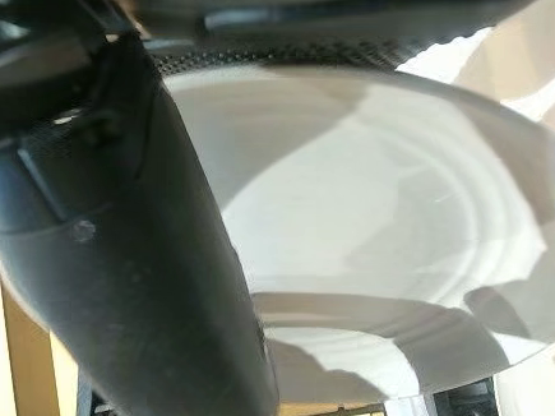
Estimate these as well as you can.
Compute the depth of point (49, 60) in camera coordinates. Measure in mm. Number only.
46

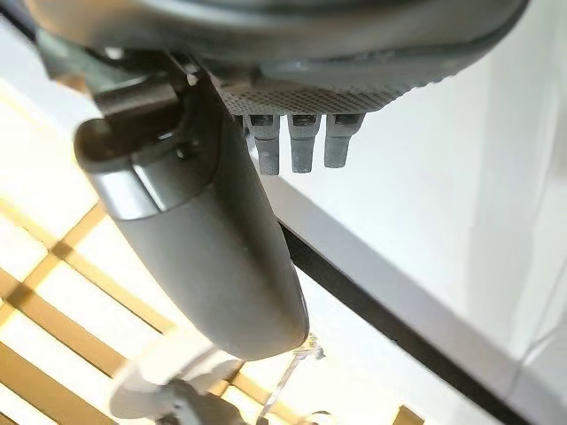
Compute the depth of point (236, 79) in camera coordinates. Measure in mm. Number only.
56

